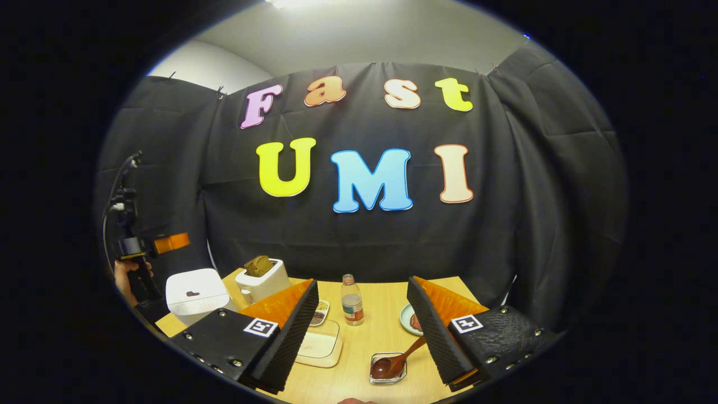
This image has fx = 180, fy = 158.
Q: distance from camera to pixel (354, 104)?
A. 1652 millimetres
B. 790 millimetres
C. 7223 millimetres
D. 3454 millimetres
A: B
Q: Give the 3D distance separating the plate at (411, 318) and pixel (349, 289).
A. 246 millimetres
B. 430 millimetres
C. 140 millimetres
A: A
Q: Estimate the distance between the camera and the plate at (411, 318).
A. 322 millimetres
B. 632 millimetres
C. 885 millimetres
D. 452 millimetres
A: D
Q: Check whether the distance from the camera to the bottle at (352, 301) is below 700 millimetres.
A. No
B. Yes
A: B
Q: Could you figure out which of pixel (391, 255) and the toaster at (261, 282) is farther away?
A. the toaster at (261, 282)
B. pixel (391, 255)
A: B
Q: whether pixel (326, 179) is farther from the viewer than pixel (349, 289)
A. No
B. Yes
A: B
Q: How distant is the bottle at (352, 301) from the toaster at (261, 282)?
A. 617 millimetres
B. 304 millimetres
C. 434 millimetres
A: B
